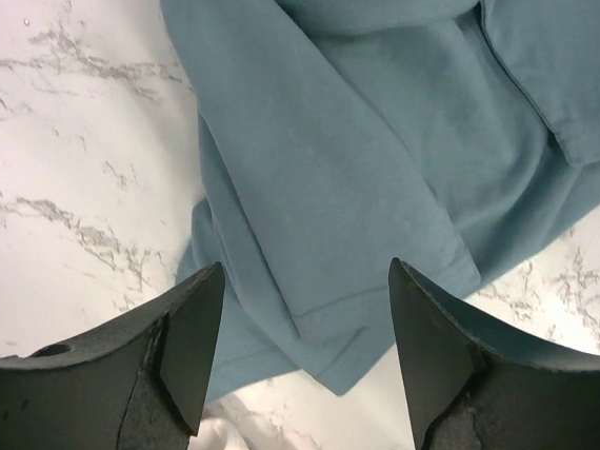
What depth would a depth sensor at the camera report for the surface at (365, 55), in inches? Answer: Roughly 9.2in from the viewpoint.
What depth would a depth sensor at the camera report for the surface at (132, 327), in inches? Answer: Roughly 3.5in from the viewpoint.
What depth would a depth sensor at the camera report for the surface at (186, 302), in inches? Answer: Roughly 4.1in from the viewpoint.
